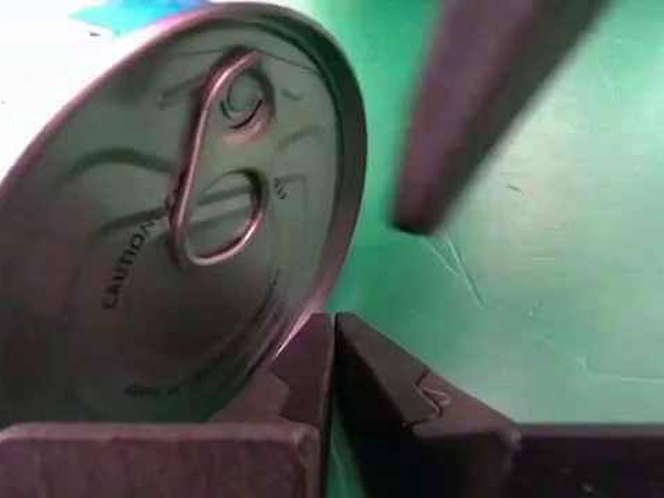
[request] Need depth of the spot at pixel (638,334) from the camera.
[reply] From where the picture was taken, the spot at pixel (638,334) is about 10.6cm away.
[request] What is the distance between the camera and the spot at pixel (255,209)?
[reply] The spot at pixel (255,209) has a depth from the camera of 9.7cm.
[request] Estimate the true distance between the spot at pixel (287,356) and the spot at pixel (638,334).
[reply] Taking depth into account, the spot at pixel (287,356) and the spot at pixel (638,334) are 8.1cm apart.
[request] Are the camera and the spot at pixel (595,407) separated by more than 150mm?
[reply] No.
